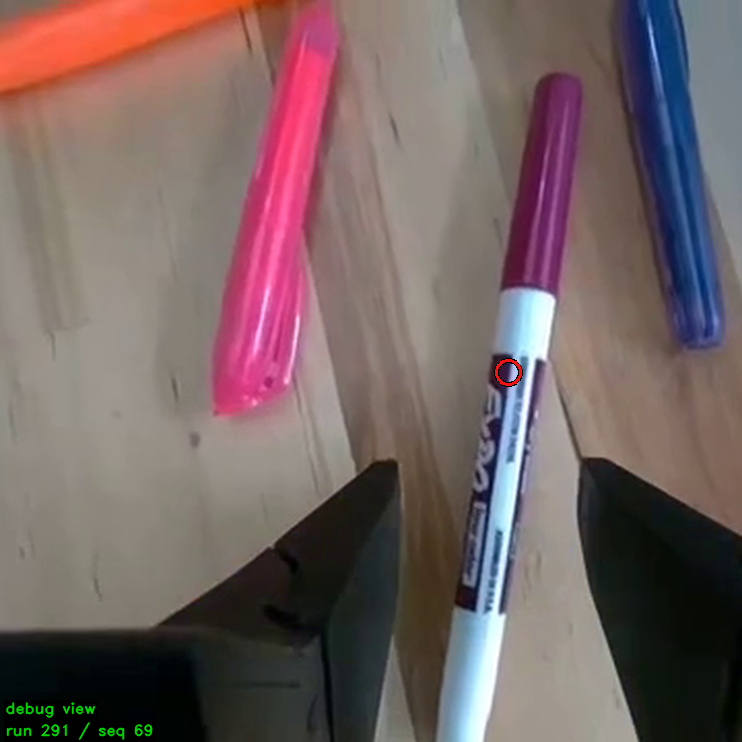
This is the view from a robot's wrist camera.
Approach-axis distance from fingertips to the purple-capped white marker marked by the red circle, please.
1.0 inches

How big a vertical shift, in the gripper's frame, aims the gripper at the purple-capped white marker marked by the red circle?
0.4 inches up

